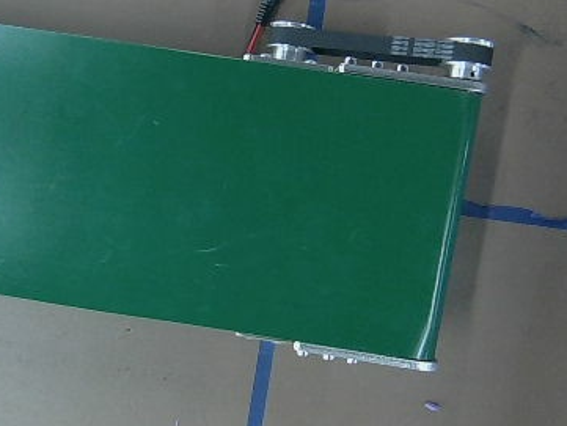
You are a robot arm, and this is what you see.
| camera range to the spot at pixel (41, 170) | 39 cm. |
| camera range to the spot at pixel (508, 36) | 47 cm. |
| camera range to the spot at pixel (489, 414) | 49 cm. |
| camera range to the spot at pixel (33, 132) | 39 cm. |
